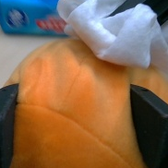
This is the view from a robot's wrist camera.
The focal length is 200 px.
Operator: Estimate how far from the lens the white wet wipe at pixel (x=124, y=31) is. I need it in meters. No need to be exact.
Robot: approx. 0.09 m
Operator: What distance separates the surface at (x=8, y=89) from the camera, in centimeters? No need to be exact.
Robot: approx. 9 cm
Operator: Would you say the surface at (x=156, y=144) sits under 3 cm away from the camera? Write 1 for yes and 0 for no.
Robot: 0
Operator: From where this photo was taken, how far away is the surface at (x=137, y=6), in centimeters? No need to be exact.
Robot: approx. 9 cm
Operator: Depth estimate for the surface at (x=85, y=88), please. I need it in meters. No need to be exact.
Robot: approx. 0.09 m
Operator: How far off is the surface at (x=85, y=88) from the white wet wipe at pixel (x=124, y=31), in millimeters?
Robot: approx. 29 mm
